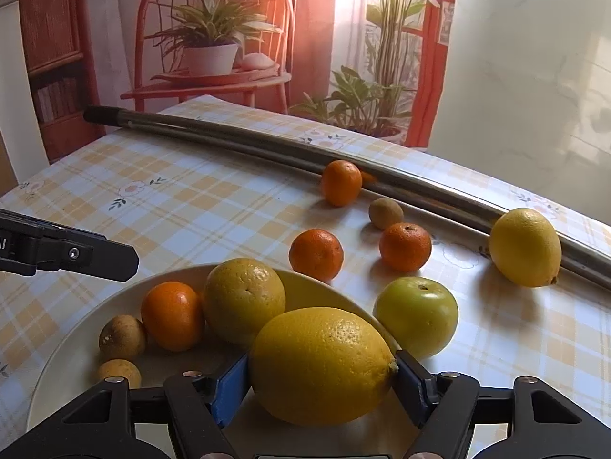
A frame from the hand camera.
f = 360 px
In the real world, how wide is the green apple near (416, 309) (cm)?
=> 5
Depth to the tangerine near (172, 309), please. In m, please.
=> 0.18
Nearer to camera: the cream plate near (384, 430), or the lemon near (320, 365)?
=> lemon
